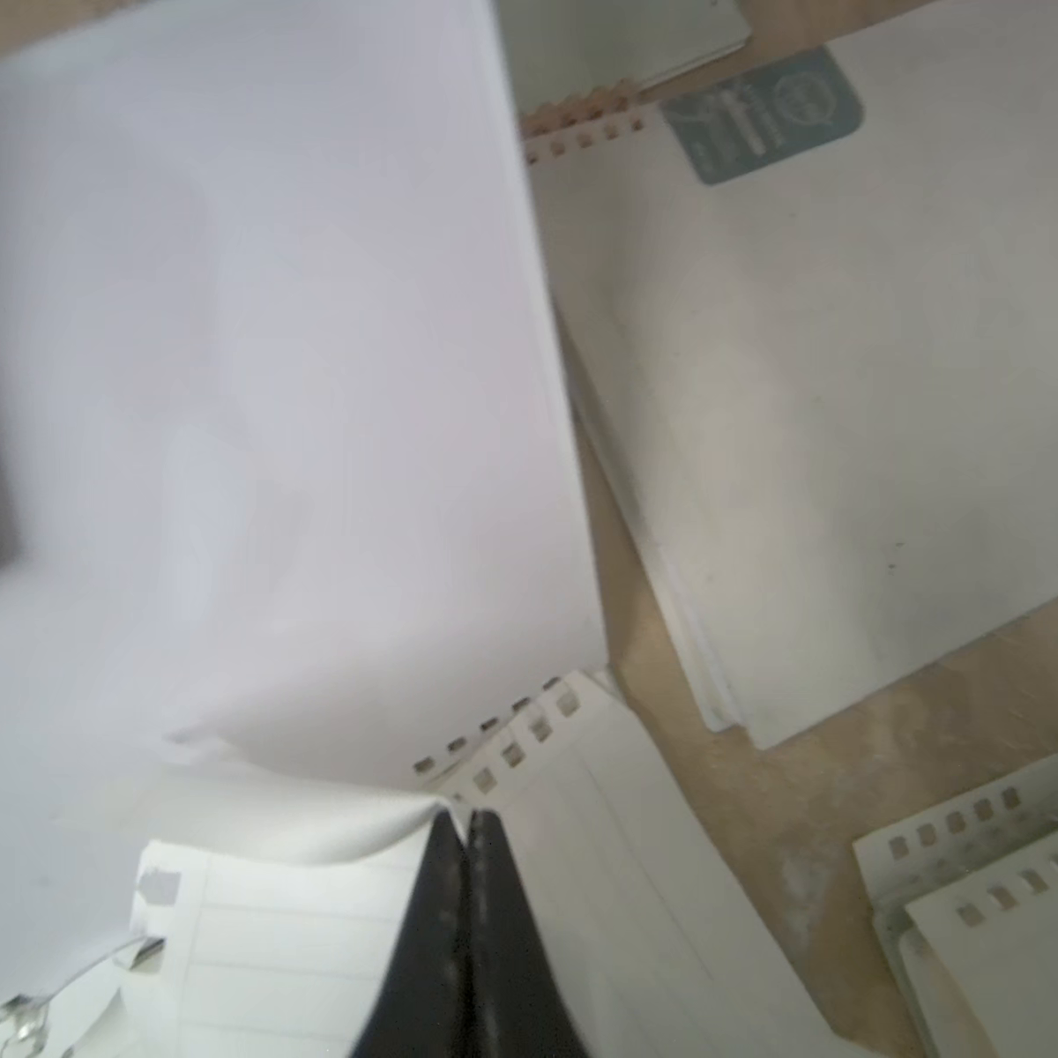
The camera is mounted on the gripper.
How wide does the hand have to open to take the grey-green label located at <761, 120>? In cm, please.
About 3.4 cm across.
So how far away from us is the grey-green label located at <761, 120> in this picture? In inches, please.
I'd estimate 8.0 in.
